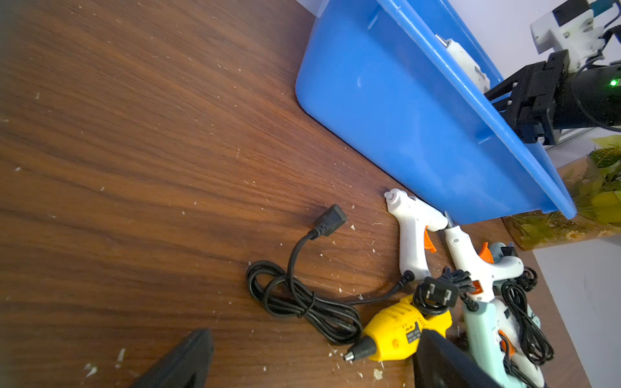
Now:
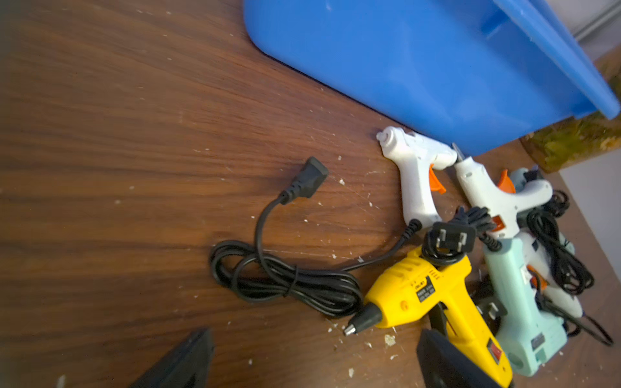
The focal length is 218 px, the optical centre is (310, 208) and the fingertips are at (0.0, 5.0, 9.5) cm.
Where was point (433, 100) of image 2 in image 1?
[433, 174]
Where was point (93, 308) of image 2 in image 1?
[154, 297]
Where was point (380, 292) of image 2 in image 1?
[376, 328]
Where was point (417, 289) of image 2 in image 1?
[407, 331]
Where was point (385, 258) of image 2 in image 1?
[380, 300]
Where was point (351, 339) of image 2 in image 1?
[347, 366]
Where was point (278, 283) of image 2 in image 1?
[299, 304]
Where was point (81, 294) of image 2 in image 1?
[147, 283]
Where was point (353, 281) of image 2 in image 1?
[355, 314]
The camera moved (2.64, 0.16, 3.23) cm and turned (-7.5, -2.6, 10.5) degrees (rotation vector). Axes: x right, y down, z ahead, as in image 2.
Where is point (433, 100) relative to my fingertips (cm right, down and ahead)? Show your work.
Match in image 1: (433, 174)
Lens distortion: small, but non-square pixels can throw off triangulation
Estimated depth ≈ 22.9 cm
Right of the camera ≈ 12.9 cm
Down from the camera ≈ -10.7 cm
Offset = (right, down, depth) - fingertips = (12.9, -10.7, 22.9) - (0.0, 5.0, 9.5) = (12.9, -15.7, 13.4) cm
If I closed now, would that point be between the fingertips? no
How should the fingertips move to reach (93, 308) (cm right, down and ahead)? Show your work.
Match in image 1: (154, 297)
Lens distortion: small
Corrected for the turn = (154, 297) rotated by (7.5, 2.6, -10.5) degrees = (190, 287)
Shift in x = 190 - 93 = 97 px
Pixels from centre = 190 - 310 = -120 px
Depth = (focal length · move right - pixels from centre · move ahead) / shift = (218 · 2.64 - (-120) · 3.23) / 97 = (575.52 - (-387.6)) / 97 = 963.12 / 97 = 9.9 cm
Right of the camera ≈ -10.0 cm
Down from the camera ≈ 4.2 cm
Offset = (right, down, depth) - fingertips = (-10.0, 4.2, 9.9) - (0.0, 5.0, 9.5) = (-10.0, -0.8, 0.4) cm
If I closed now, would that point be between the fingertips? no
